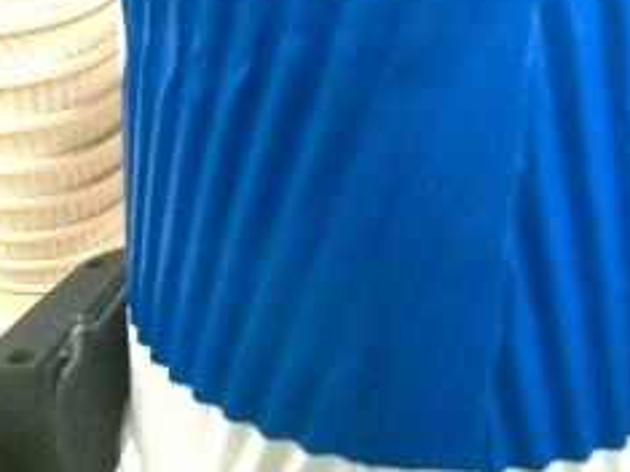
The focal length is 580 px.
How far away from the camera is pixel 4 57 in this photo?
14.2 cm

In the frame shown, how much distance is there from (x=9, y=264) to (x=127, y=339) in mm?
140

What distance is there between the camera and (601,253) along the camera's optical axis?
4.7cm

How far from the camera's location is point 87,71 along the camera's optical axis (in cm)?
15.9

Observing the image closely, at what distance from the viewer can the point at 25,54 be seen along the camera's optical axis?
0.473ft

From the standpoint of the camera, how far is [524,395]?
4.9cm

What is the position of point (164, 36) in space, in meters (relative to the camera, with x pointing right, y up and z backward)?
(-0.013, 0.018, -0.052)

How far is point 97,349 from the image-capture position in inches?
2.91

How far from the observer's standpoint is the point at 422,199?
1.77 inches

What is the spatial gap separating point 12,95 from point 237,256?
0.415 ft

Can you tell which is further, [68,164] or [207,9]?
[68,164]

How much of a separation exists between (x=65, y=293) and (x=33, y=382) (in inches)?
0.79

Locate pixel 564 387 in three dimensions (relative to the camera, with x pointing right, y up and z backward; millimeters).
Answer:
(22, -13, -50)

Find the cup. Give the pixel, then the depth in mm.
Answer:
[427,186], 45 mm

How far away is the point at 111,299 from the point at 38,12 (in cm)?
9.3

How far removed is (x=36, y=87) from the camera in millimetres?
152

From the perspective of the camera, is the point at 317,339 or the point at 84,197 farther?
the point at 84,197
